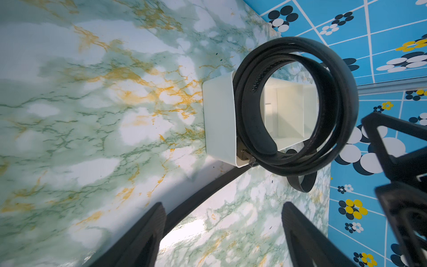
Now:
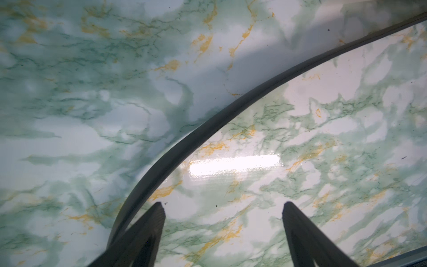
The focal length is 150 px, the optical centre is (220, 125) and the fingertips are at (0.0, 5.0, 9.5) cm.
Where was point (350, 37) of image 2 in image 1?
[226, 168]
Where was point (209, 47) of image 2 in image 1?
[131, 195]
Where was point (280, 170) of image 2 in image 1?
out of view
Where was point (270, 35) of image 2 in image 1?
[178, 177]
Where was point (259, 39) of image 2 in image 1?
[170, 181]
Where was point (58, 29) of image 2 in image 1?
out of view
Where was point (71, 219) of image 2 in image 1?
out of view
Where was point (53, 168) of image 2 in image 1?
out of view
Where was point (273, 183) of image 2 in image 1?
out of view
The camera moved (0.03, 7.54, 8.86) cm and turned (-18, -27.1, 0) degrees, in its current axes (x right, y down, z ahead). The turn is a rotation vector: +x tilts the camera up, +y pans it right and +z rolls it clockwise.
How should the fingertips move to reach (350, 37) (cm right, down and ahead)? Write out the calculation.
In image 1: (226, 168)
Lens distortion: small, but non-square pixels can throw off triangulation
Estimated depth ≈ 15.7 cm
Right of the camera ≈ 13.6 cm
Down from the camera ≈ -8.7 cm
Offset = (right, down, depth) - fingertips = (13.6, -8.7, 15.7) - (0.0, 5.0, 9.5) = (13.6, -13.7, 6.2) cm
Would the fingertips close on that exact spot? no
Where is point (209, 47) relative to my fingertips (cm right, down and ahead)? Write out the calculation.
In image 1: (131, 195)
Lens distortion: small, but non-square pixels can throw off triangulation
Estimated depth ≈ 12.8 cm
Right of the camera ≈ -1.0 cm
Down from the camera ≈ -6.3 cm
Offset = (right, down, depth) - fingertips = (-1.0, -6.3, 12.8) - (0.0, 5.0, 9.5) = (-1.0, -11.3, 3.3) cm
Would the fingertips close on that exact spot? no
